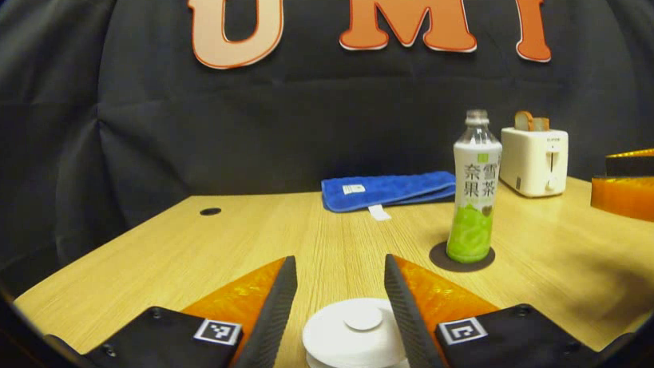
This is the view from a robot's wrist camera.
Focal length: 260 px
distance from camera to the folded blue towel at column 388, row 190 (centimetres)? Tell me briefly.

About 58.8 centimetres from the camera.

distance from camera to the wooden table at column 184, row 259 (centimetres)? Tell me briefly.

About 35.0 centimetres from the camera.

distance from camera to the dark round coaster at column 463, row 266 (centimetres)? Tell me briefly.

About 28.9 centimetres from the camera.

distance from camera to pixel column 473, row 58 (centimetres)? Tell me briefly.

About 49.1 centimetres from the camera.

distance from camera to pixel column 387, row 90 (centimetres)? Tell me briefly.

About 56.6 centimetres from the camera.

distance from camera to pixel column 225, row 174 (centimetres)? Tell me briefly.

About 68.0 centimetres from the camera.

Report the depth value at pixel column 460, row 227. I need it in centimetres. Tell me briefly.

It's 28.6 centimetres away.

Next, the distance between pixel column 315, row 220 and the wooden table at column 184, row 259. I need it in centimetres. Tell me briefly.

~27.4 centimetres

